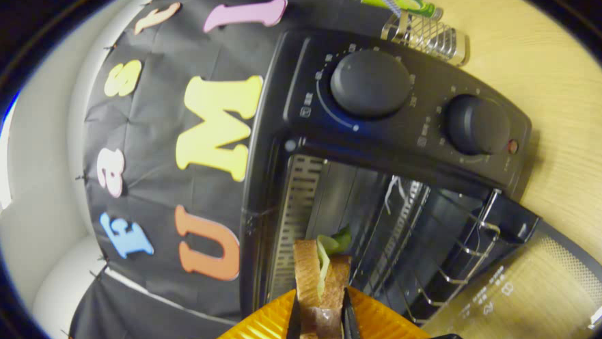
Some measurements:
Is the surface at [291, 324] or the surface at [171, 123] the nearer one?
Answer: surface at [291, 324]
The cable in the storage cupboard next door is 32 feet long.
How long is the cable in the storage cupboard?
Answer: 32 feet
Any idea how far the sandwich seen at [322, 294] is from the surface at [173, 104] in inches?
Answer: 27.7
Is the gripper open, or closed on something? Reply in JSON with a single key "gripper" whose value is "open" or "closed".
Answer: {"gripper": "closed"}
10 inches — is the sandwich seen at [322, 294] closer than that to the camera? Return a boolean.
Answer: True
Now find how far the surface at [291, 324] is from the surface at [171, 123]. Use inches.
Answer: 27.0
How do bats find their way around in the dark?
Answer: Many bats use echolocation, making calls and listening for the echoes.
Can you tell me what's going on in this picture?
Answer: A gripper with orange fingers holds what looks like a sandwich with green filling in front of an open black toaster oven, with colorful letters on a black backdrop behind it.
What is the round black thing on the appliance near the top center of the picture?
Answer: It is a control knob.
